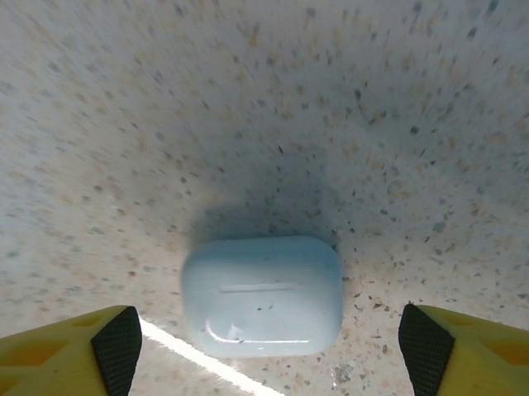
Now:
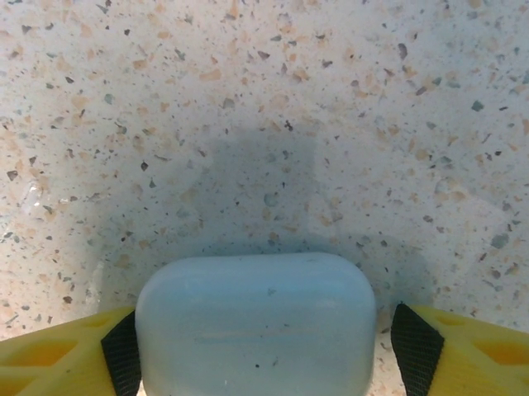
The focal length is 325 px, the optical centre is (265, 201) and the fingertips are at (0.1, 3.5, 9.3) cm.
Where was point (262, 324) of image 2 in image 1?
[261, 280]
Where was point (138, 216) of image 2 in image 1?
[179, 215]
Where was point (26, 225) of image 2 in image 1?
[106, 222]
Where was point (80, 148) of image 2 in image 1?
[141, 169]
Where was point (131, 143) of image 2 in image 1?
[174, 165]
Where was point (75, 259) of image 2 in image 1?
[137, 245]
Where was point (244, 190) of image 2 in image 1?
[250, 195]
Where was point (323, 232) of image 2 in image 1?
[307, 223]
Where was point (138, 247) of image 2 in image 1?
[179, 236]
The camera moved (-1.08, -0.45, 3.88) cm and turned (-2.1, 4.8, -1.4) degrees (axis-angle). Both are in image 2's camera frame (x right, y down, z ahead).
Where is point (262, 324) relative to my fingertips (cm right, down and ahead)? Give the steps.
Match in image 1: (261, 280)
Lens distortion: small
With the camera's turn undone = (261, 280) rotated by (2.1, -4.8, 1.4) degrees = (232, 267)
Disparity in y = 267 - 324 = -57 px
Pixels from centre = 267 - 201 = 66 px
Depth = (focal length × move down - pixels from centre × move ahead) / disparity = (325 × (-0.45) - 66 × 3.88) / (-57) = (-146.25 - 256.08) / (-57) = -402.33 / (-57) = 7.1 cm
Right of the camera = (x - centre x) × depth / focal length = (262 - 265) × 7.1 / 325 = -0.1 cm
Down from the camera = (y - centre y) × depth / focal length = (324 - 201) × 7.1 / 325 = 2.7 cm
From the fingertips = (right, down, depth) - fingertips = (-0.1, 2.7, 7.1) - (0.1, 3.5, 9.3) = (-0.2, -0.8, -2.2) cm
Between the fingers? maybe
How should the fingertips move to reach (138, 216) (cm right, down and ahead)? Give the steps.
Match in image 1: (179, 215)
Lens distortion: small
With the camera's turn undone = (179, 215) rotated by (2.1, -4.8, 1.4) degrees = (149, 201)
Disparity in y = 201 - 216 = -15 px
Pixels from centre = 201 - 201 = 0 px
Depth = (focal length × move down - pixels from centre × move ahead) / disparity = (325 × (-0.45) - 0 × 3.88) / (-15) = (-146.25 - 0) / (-15) = -146.25 / (-15) = 9.8 cm
Right of the camera = (x - centre x) × depth / focal length = (138 - 265) × 9.8 / 325 = -3.8 cm
Down from the camera = (y - centre y) × depth / focal length = (216 - 201) × 9.8 / 325 = 0.5 cm
From the fingertips = (right, down, depth) - fingertips = (-3.8, 0.5, 9.8) - (0.1, 3.5, 9.3) = (-3.9, -3.0, 0.5) cm
Between the fingers? no
